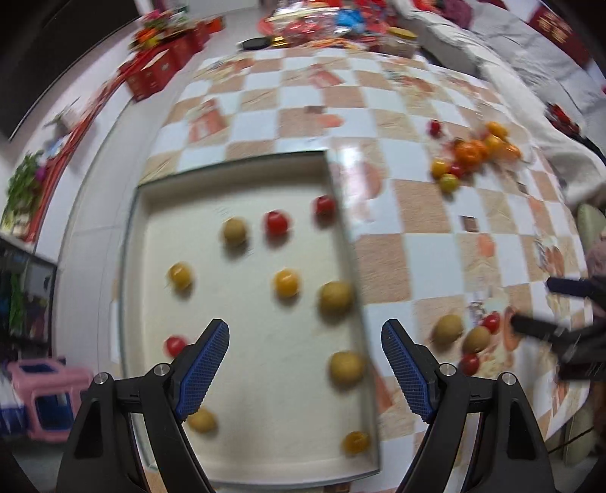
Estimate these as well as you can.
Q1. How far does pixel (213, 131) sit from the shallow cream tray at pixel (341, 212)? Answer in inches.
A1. 8.6

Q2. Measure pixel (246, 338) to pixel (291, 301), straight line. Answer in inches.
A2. 2.0

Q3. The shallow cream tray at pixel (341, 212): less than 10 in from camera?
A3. yes

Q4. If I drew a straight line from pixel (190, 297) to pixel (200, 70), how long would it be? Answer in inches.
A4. 18.0

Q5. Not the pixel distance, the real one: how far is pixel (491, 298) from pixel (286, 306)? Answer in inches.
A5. 8.6

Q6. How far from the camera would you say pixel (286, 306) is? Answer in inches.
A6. 7.6

